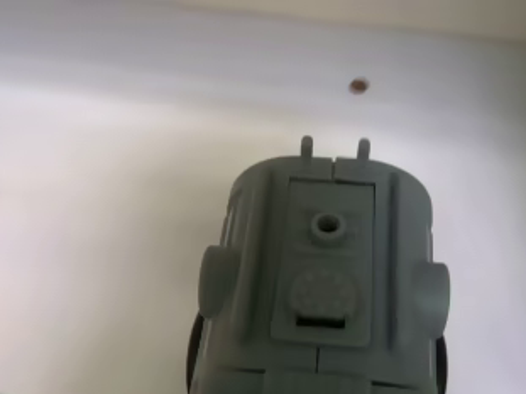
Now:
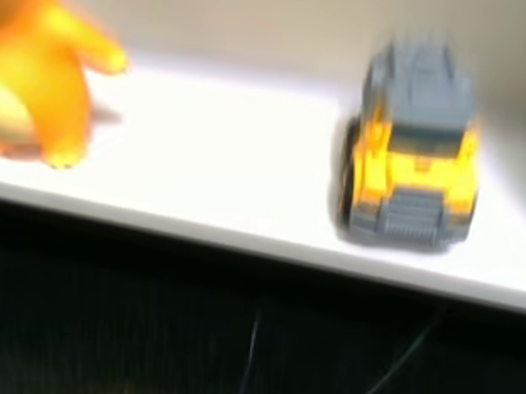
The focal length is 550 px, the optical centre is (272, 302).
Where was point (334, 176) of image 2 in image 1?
hidden
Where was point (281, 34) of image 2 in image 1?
out of view
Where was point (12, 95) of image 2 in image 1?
out of view
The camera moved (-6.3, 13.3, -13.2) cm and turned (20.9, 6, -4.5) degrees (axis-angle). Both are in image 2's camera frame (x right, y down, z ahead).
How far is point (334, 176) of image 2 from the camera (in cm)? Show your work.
Same point in image 1: hidden, so can't triangulate
Depth by eye ≈ 32.1 cm
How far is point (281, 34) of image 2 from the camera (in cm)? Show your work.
Same point in image 1: out of view, so can't triangulate
Depth by eye ≈ 39.9 cm
